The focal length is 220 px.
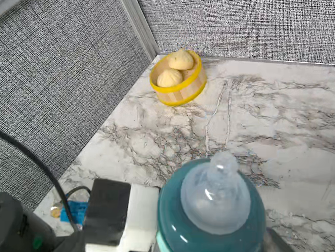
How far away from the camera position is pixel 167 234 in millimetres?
118

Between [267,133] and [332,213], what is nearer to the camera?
[332,213]

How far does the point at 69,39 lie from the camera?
0.68 metres

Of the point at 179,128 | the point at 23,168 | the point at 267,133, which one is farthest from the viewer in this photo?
the point at 23,168

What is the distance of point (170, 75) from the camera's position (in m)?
0.64

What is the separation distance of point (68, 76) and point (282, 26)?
62.5 centimetres

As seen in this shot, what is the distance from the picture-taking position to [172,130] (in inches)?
24.18

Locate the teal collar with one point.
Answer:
(207, 244)

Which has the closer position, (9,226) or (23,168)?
(9,226)

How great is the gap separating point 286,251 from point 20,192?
75.7 cm

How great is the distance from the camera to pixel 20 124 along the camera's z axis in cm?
62.8

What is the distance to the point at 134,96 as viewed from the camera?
0.78m

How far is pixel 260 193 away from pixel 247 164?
0.07 meters

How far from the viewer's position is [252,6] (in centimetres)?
55.5

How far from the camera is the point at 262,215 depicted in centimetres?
12.3

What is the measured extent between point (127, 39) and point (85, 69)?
205 millimetres

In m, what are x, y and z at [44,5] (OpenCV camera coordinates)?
(-0.341, -0.310, 0.612)

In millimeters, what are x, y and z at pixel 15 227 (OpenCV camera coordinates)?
(-105, 66, 160)
